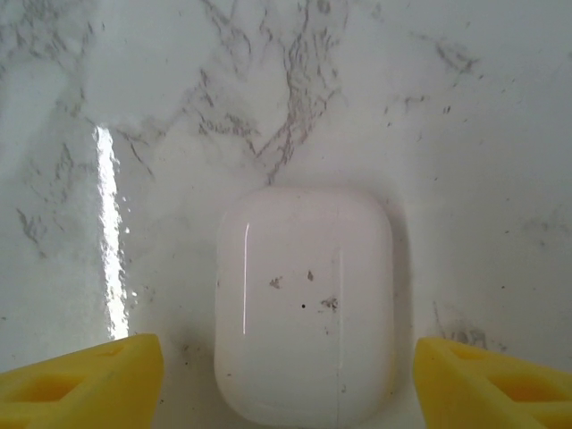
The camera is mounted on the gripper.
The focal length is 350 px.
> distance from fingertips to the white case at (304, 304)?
That's about 0.018 meters.
